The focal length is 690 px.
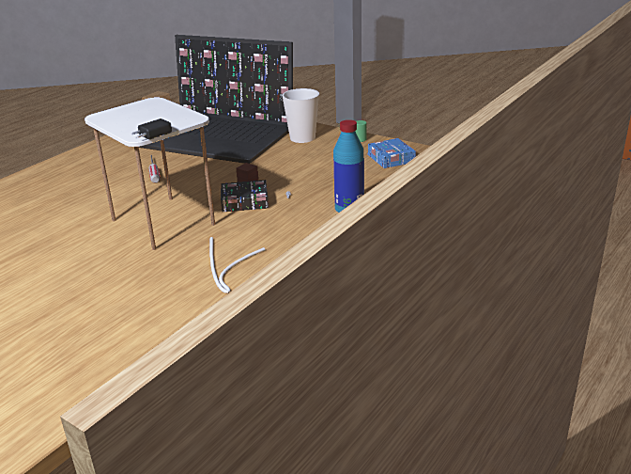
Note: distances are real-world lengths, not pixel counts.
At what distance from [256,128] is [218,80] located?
0.557 feet

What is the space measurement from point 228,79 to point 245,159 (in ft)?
0.982

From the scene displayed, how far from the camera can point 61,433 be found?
84.1 cm

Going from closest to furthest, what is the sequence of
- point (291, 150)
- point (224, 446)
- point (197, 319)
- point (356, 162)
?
point (197, 319), point (224, 446), point (356, 162), point (291, 150)

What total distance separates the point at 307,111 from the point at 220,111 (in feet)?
0.959

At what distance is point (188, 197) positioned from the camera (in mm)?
1407

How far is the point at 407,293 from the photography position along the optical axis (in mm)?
657

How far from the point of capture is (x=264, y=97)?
170.6 centimetres

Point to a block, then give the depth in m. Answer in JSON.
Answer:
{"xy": [247, 172], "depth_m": 1.430}

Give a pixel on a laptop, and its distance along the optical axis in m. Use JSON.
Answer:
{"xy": [232, 95], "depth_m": 1.742}

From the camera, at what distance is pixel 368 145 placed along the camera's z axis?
1543 mm

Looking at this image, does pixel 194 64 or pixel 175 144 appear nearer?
pixel 175 144

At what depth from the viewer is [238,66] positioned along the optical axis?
1.704m

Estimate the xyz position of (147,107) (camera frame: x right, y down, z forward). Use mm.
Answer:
(-308, -238, 1259)

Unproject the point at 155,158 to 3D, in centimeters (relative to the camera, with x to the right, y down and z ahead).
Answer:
(-37.3, -18.3, 159.3)

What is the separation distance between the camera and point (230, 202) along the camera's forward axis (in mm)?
1333

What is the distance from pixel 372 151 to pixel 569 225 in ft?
1.675

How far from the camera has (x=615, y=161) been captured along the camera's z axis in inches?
52.06

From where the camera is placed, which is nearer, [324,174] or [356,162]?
[356,162]
